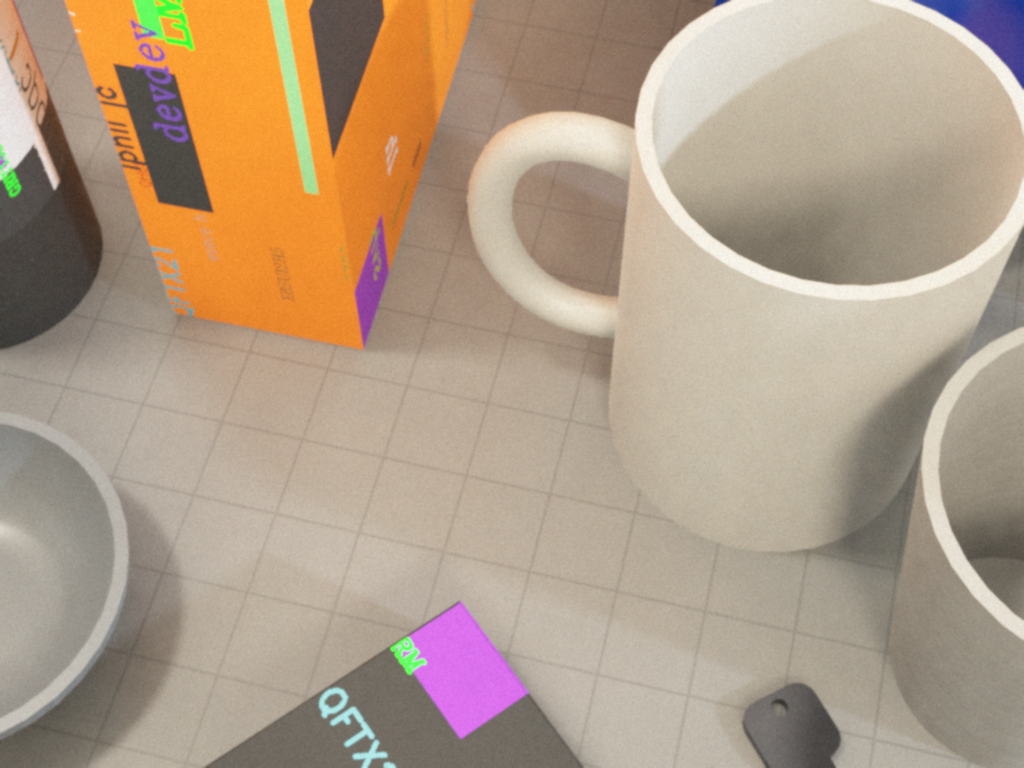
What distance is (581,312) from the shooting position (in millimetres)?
374

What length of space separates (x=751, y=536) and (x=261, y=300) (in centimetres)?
13.4

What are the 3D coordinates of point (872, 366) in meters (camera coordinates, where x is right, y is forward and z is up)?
(0.069, 0.302, 0.003)

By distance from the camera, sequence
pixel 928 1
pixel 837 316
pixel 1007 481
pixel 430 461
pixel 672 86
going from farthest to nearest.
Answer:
pixel 928 1
pixel 430 461
pixel 1007 481
pixel 672 86
pixel 837 316

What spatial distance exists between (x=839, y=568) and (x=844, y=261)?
0.076m

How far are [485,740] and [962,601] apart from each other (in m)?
0.101

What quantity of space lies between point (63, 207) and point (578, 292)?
128mm

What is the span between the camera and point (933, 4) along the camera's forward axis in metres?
0.445

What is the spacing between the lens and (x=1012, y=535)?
361mm

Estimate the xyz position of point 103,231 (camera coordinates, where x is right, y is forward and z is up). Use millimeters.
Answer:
(-110, 423, 41)

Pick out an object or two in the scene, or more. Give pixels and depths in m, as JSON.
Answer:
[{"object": "mug", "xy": [799, 192], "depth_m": 0.374}]

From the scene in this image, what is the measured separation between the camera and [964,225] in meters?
0.338

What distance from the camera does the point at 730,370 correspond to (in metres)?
0.312

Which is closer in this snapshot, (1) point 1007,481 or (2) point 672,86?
(2) point 672,86

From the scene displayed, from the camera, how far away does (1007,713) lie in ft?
1.008

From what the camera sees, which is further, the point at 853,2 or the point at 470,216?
the point at 470,216

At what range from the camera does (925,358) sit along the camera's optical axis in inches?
12.11

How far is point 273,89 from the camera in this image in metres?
0.320
